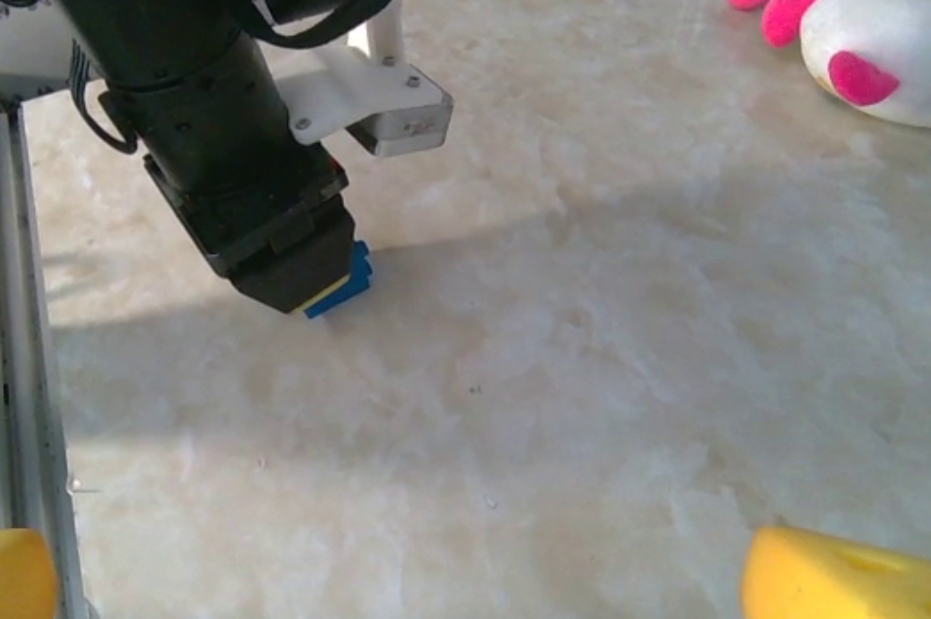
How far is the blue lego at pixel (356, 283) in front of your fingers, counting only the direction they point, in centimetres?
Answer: 26.9 centimetres
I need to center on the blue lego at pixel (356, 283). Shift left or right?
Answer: left
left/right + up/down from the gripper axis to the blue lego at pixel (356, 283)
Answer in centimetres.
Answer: 2.0 centimetres to the left / 8.1 centimetres down
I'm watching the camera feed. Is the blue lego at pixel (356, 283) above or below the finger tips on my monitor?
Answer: above
